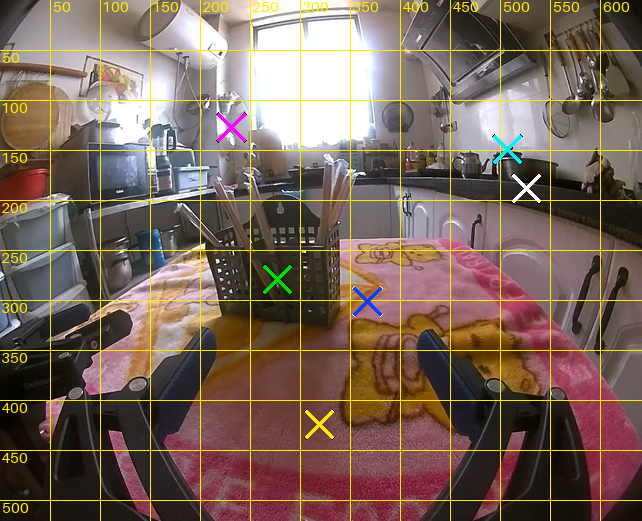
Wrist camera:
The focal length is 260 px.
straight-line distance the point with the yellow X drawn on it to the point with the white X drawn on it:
482 mm
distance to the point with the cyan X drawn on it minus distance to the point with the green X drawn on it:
557 mm
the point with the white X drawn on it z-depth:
334 mm
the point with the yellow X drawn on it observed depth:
175 mm
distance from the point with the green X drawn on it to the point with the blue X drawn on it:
141 mm
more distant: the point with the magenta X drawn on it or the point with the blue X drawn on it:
the point with the magenta X drawn on it
